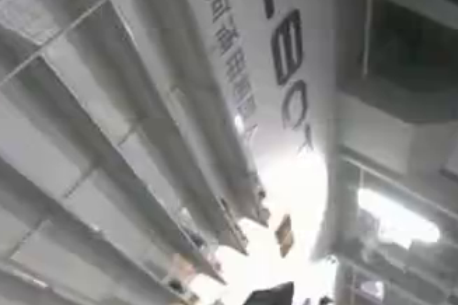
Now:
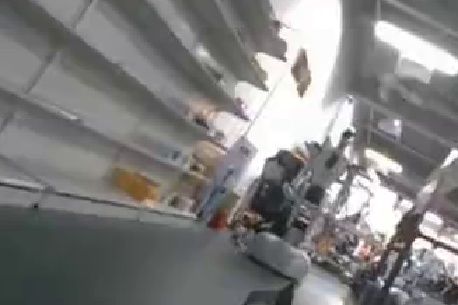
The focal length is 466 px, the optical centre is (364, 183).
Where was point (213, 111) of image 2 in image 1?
[190, 274]
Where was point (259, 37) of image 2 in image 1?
[244, 205]
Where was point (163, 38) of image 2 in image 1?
[150, 208]
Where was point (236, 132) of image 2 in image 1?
[211, 295]
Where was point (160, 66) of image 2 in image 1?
[143, 232]
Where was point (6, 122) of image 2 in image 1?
out of view
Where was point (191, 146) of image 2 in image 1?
out of view
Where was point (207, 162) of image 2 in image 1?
out of view
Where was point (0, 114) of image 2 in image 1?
out of view
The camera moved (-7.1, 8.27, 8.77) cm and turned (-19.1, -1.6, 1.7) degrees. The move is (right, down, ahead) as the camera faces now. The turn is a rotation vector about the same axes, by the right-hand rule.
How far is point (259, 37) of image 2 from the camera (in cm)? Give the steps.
Match in image 1: (244, 205)
Lens distortion: small
Corrected for the turn = (244, 205) rotated by (19.1, 1.6, -1.7) degrees = (252, 50)
Disparity in y = 50 - 37 = 13 px
Pixels from centre = 50 - 183 = -133 px
Depth = (focal length * move down - pixels from centre * move ahead) / disparity = (466 * 8.27 - (-133) * 8.77) / 13 = (3853.82 - (-1166.41)) / 13 = 5020.23 / 13 = 386.2 cm
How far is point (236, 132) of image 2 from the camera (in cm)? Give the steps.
Match in image 1: (211, 295)
Lens distortion: small
Corrected for the turn = (211, 295) rotated by (19.1, 1.6, -1.7) degrees = (230, 141)
Disparity in y = 141 - 132 = 9 px, too small to triangulate
Depth by eye ≈ 439.8 cm
